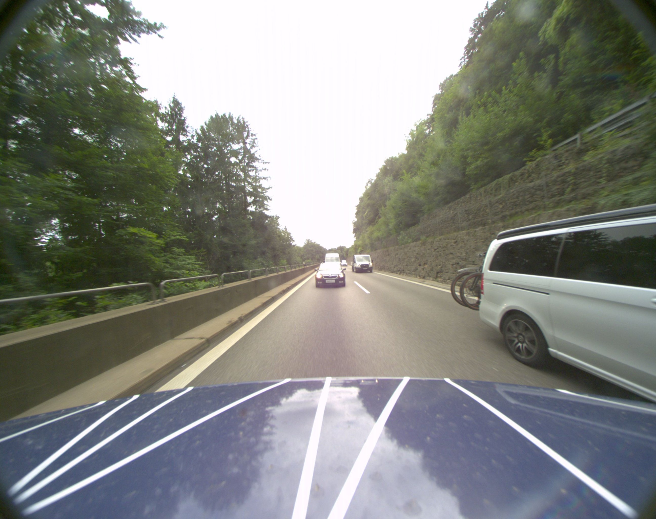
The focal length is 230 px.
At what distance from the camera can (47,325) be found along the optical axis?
19.5 ft

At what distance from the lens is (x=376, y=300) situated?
9.17 meters

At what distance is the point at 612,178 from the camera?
6.55 metres

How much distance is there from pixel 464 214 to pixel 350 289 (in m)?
8.22

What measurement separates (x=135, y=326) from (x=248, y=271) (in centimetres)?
2072

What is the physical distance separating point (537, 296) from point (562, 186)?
8.07 metres

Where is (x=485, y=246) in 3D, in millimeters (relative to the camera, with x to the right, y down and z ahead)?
(2789, -271, 4120)

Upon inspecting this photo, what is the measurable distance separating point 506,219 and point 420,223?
13749 mm

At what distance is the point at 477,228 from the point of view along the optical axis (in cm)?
1184

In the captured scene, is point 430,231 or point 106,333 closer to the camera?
point 106,333

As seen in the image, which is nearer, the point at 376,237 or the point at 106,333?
the point at 106,333

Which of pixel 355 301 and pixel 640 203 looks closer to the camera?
pixel 640 203

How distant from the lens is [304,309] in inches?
315

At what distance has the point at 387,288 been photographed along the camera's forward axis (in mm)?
12546

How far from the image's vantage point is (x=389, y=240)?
32.0 meters

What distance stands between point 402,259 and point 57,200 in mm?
20768

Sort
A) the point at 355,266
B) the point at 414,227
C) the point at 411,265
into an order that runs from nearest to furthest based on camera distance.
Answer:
the point at 411,265
the point at 414,227
the point at 355,266

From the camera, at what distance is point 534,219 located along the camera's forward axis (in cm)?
778

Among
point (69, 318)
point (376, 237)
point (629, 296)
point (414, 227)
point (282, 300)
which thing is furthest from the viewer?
point (376, 237)

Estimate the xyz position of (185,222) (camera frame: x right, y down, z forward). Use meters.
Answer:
(-13.03, -3.56, 20.93)

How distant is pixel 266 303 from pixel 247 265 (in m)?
15.6

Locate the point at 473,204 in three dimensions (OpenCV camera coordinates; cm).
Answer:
(864, -347, 1382)

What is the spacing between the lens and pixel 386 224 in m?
32.8
